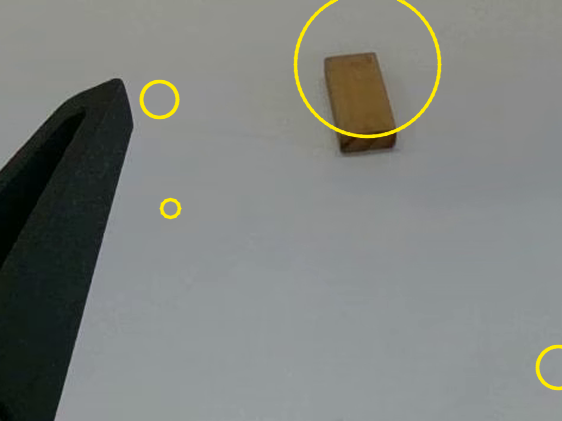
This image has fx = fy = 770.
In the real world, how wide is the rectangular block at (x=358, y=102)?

3.1 centimeters

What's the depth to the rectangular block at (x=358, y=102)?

39.9 centimeters

